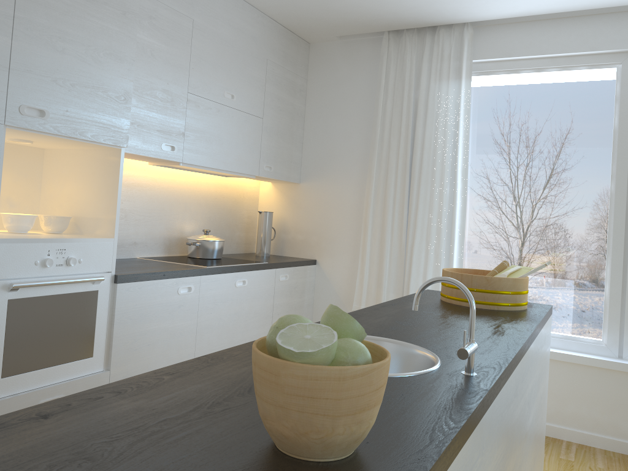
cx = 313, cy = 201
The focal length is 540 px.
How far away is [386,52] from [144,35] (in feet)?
6.14

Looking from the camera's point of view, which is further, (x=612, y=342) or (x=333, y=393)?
(x=612, y=342)

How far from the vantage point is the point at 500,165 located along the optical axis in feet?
12.4

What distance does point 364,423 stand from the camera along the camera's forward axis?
2.44ft

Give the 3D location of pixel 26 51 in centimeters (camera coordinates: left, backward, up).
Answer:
(111, -210, 58)

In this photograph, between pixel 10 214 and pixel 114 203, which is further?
pixel 114 203

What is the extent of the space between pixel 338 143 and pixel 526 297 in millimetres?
2231

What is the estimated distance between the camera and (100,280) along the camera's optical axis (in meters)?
2.45

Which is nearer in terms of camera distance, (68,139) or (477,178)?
(68,139)

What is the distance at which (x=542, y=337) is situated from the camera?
2.16 metres

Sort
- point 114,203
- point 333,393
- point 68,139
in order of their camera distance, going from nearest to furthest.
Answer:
point 333,393
point 68,139
point 114,203

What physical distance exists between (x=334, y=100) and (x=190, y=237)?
1.58 m

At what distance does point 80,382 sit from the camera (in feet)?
7.84

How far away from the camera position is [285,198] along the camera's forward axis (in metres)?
4.47

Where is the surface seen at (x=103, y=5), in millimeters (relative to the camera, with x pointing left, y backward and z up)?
(930, -2403, 868)

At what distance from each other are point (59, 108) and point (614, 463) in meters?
3.46

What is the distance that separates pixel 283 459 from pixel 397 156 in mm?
3361

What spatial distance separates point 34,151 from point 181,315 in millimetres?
1135

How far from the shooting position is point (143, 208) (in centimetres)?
345

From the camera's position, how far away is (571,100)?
11.8 feet

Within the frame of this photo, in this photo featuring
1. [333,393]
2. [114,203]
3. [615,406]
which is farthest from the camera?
[615,406]

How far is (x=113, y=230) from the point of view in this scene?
8.35 ft

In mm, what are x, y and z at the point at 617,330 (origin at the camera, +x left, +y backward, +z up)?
(-1878, -3361, -799)
